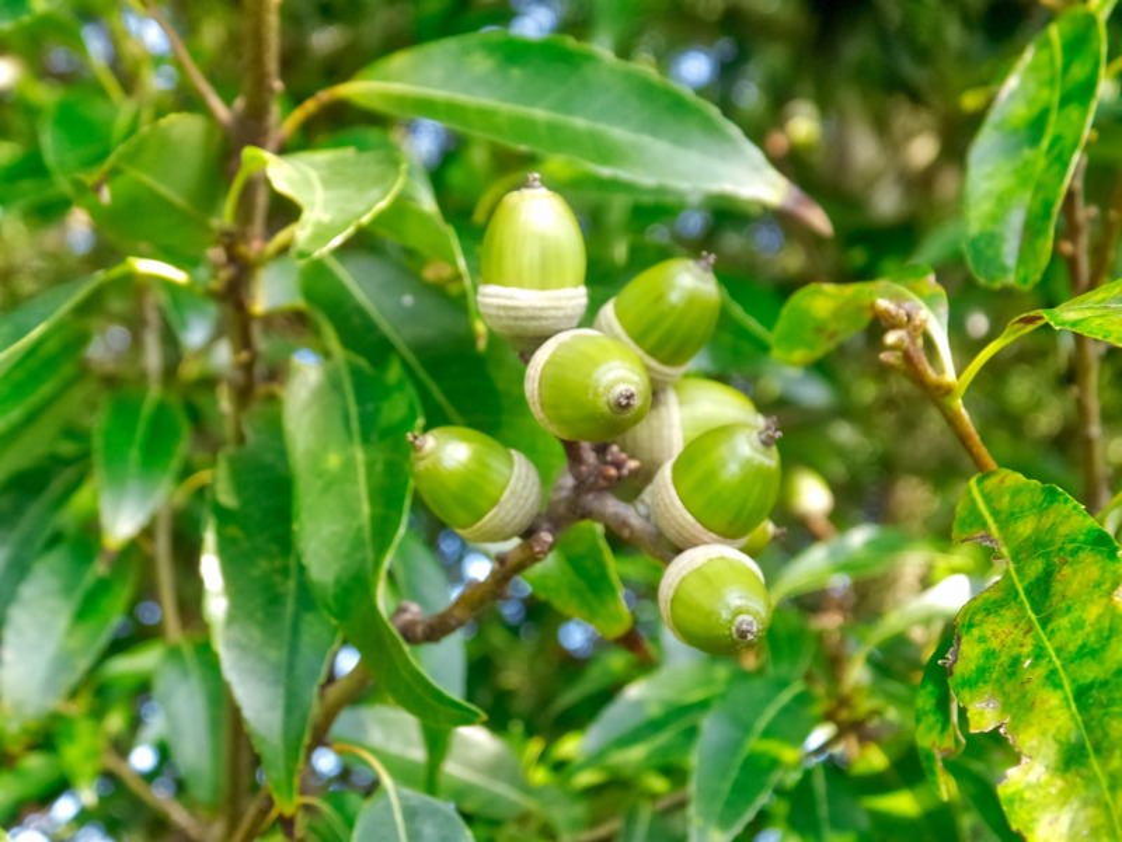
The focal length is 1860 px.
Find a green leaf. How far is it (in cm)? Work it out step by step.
Pixel: (581, 112)
Edge pixels: (370, 66), (821, 209)
Span in pixels = sqrt((821 - 370)**2 + (209 - 66)**2) = 473 px
Real span ~ 7.2 cm
Depth = focal length * real span / span in pixels = 1860 * 7.2 / 473 = 28.3 cm
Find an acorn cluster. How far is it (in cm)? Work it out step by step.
Pixel: (620, 407)
Edge pixels: (490, 222), (759, 639)
Span in pixels = sqrt((759 - 490)**2 + (639 - 222)**2) = 496 px
Real span ~ 5.9 cm
Depth = focal length * real span / span in pixels = 1860 * 5.9 / 496 = 22.1 cm
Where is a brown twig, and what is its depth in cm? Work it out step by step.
Pixel: (1084, 343)
Edge pixels: (1082, 157), (1096, 511)
Span in pixels = sqrt((1096 - 1082)**2 + (511 - 157)**2) = 354 px
Real span ~ 5.7 cm
Depth = focal length * real span / span in pixels = 1860 * 5.7 / 354 = 29.9 cm
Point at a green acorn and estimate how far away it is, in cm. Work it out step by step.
Pixel: (532, 267)
Edge pixels: (529, 345), (535, 173)
Span in pixels = sqrt((535 - 529)**2 + (345 - 173)**2) = 172 px
Real span ~ 2.1 cm
Depth = focal length * real span / span in pixels = 1860 * 2.1 / 172 = 22.7 cm
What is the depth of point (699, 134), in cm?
28.1
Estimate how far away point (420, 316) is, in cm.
28.9
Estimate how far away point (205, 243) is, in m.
0.292
